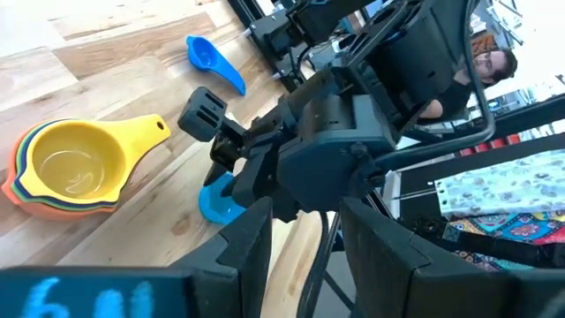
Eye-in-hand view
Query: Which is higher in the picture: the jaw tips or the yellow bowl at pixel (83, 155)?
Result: the yellow bowl at pixel (83, 155)
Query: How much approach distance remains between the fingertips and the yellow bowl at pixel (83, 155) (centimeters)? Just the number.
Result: 14.8
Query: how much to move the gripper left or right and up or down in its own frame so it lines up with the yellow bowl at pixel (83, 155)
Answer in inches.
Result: 7.6 to the left, 1.1 down
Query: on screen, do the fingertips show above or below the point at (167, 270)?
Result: above
